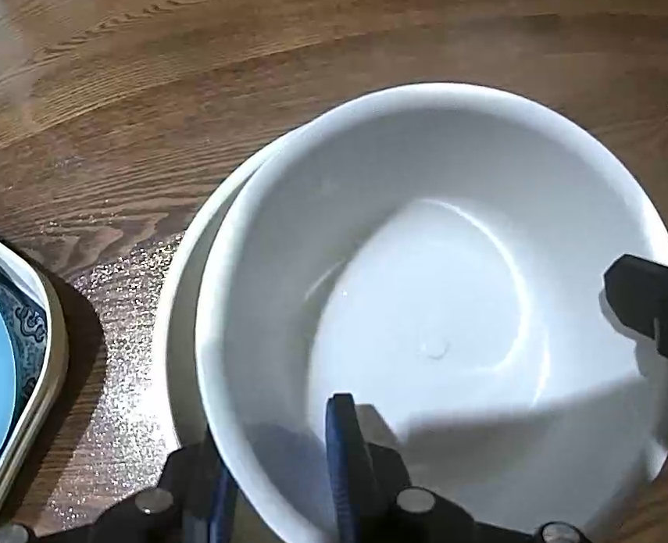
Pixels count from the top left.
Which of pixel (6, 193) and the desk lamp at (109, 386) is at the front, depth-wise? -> I can't see the desk lamp here.
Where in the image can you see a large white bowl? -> (442, 295)
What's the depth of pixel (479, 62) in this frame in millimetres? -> About 211 millimetres
